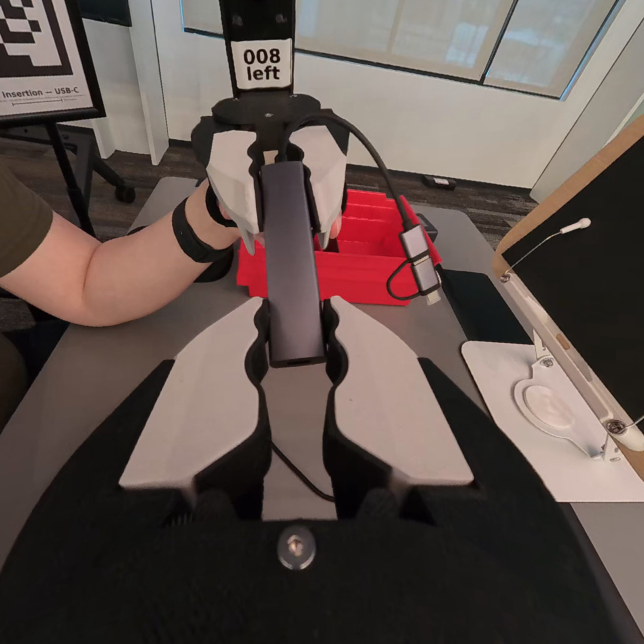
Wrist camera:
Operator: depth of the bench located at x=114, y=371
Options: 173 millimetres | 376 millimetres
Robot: 376 millimetres
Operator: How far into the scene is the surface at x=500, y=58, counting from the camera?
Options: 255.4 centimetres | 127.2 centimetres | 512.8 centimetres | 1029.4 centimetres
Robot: 255.4 centimetres
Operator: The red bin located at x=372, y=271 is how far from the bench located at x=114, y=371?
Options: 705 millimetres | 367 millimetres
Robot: 367 millimetres
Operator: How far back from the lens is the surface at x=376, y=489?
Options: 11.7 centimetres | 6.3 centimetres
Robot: 6.3 centimetres
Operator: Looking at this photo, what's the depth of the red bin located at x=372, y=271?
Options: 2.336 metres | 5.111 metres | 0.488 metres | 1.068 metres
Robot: 0.488 metres
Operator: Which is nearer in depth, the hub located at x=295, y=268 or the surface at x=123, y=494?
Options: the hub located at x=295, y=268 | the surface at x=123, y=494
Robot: the surface at x=123, y=494
